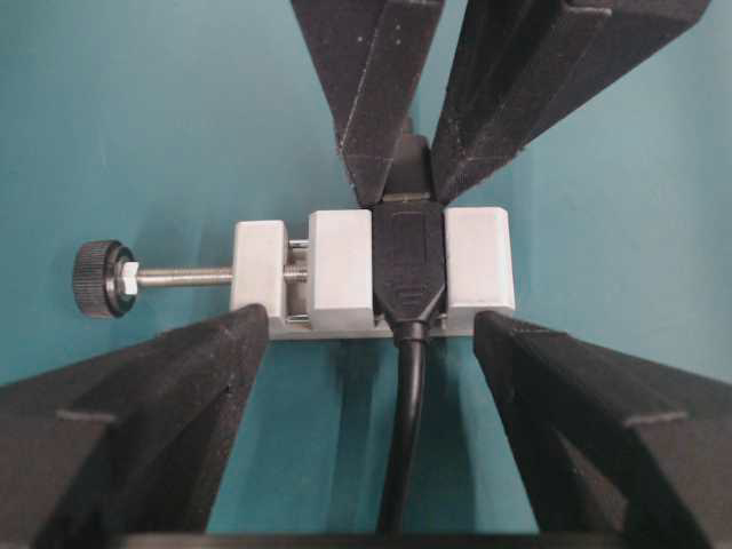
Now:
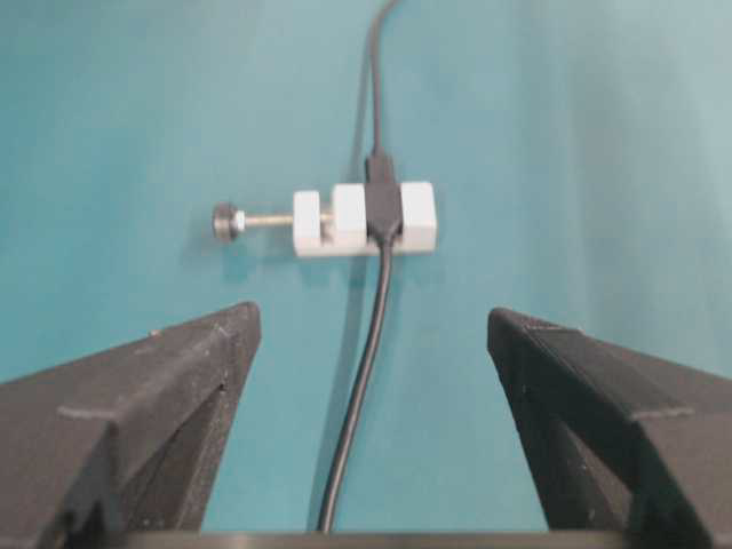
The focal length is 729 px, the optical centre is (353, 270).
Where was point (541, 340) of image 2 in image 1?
on the gripper
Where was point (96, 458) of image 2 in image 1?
on the gripper
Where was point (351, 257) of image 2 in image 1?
[347, 340]
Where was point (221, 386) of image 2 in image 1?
on the gripper
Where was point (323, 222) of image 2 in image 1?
[290, 282]
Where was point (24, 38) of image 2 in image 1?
out of view
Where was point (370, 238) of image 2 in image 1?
[380, 320]
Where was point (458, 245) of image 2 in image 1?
[548, 314]
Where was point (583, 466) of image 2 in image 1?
on the gripper
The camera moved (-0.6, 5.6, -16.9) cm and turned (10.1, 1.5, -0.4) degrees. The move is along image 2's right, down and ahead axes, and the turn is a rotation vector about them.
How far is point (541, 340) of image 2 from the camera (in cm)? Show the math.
Same point in image 1: it moves with the camera, so can't triangulate
Estimated depth ≈ 13.3 cm
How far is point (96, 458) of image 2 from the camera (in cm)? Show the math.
Same point in image 1: it moves with the camera, so can't triangulate
Estimated depth ≈ 8.8 cm
